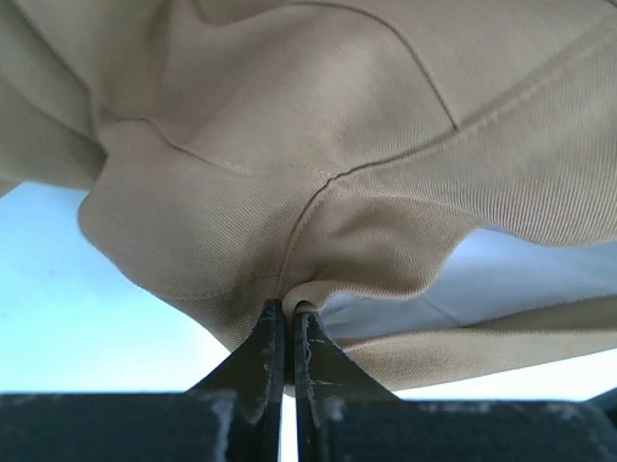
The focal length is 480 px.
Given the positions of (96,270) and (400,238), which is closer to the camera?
(400,238)

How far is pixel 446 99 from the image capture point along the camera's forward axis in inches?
4.88

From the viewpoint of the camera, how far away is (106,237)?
0.14 metres

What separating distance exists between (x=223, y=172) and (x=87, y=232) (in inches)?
1.93

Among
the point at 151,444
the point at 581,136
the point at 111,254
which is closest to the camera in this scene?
the point at 151,444

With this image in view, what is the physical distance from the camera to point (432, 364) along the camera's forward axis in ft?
0.56

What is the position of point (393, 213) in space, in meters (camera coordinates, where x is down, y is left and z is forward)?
(-0.005, -0.025, 0.143)

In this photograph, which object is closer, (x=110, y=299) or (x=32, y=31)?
(x=32, y=31)

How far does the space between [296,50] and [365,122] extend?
27 mm

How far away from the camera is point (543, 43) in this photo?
0.12 m

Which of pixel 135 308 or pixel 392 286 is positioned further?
pixel 135 308

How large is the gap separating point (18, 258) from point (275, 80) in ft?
0.42

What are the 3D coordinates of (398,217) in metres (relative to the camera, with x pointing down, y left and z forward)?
(-0.004, -0.027, 0.143)

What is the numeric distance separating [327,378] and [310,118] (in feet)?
0.23

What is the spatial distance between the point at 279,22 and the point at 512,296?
0.435 feet

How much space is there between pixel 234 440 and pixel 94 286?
0.17 metres

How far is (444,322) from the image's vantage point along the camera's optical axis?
0.602 ft

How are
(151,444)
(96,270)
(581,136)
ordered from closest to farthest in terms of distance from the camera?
(151,444), (581,136), (96,270)

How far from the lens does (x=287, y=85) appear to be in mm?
129

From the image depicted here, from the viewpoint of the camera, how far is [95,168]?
0.17m

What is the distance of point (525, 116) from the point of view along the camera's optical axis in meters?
0.12

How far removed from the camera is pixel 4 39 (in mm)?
143

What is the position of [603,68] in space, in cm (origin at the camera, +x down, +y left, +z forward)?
(-4.0, -7.2, 12.0)
